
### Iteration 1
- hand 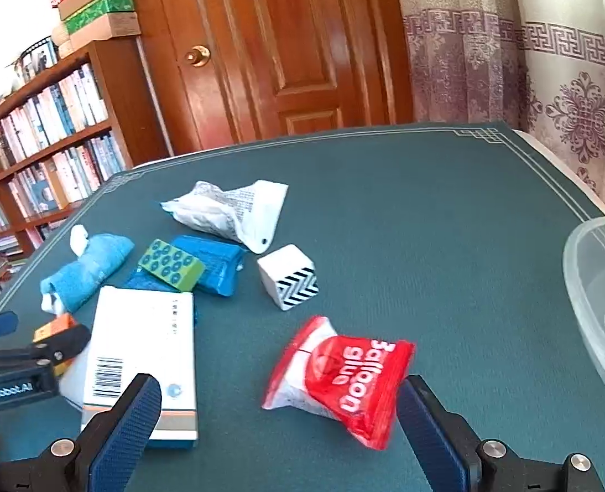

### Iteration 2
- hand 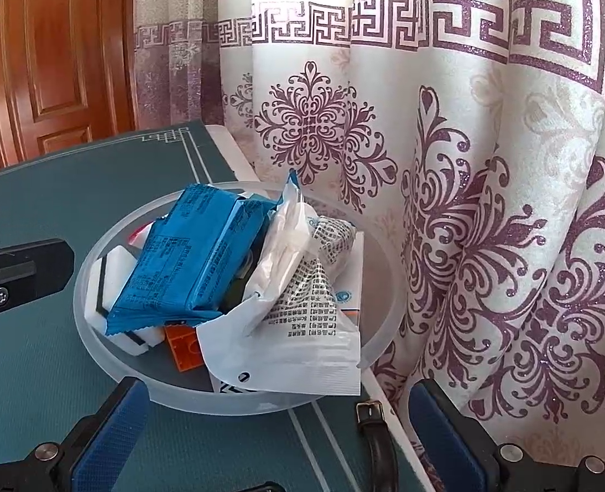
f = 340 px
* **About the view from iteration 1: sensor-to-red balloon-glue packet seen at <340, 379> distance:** 0.157 meters
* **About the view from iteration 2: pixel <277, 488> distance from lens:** 0.126 meters
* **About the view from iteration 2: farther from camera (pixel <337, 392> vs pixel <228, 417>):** pixel <228, 417>
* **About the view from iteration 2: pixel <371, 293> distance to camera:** 0.232 meters
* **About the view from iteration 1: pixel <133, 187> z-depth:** 0.537 meters
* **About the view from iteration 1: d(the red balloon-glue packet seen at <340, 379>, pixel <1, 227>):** 1.712 meters
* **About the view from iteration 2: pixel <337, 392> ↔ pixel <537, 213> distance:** 0.104 meters
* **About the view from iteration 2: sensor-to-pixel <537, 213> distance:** 0.097 meters
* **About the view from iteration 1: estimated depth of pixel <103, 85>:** 0.787 meters
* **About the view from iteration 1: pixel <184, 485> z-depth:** 0.140 meters
